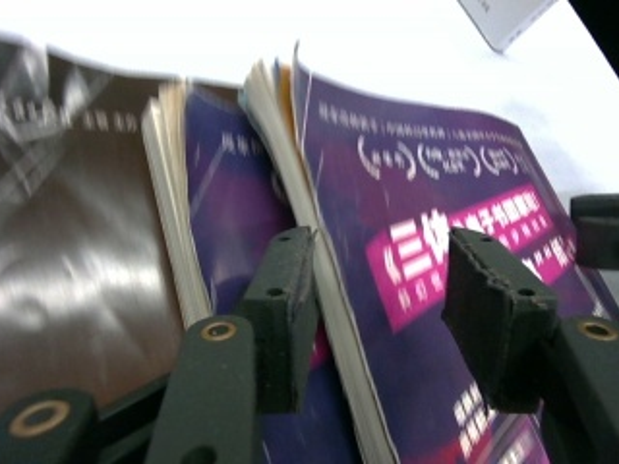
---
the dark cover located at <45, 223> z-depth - 10.2cm
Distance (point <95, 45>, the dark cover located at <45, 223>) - 6.8cm
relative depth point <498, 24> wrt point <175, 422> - 23.5cm
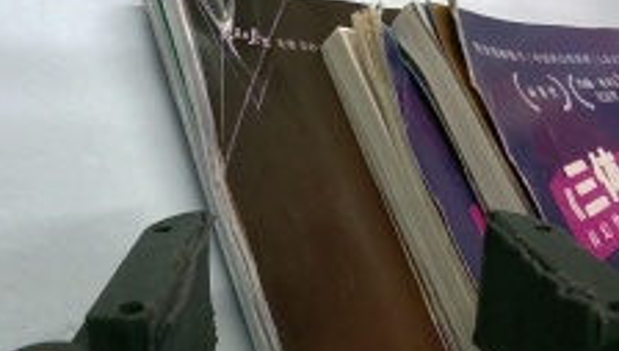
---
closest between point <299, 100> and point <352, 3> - Point <299, 100>
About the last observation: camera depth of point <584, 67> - 21.2cm
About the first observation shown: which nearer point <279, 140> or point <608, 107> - Point <279, 140>
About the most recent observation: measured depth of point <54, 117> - 12.6cm
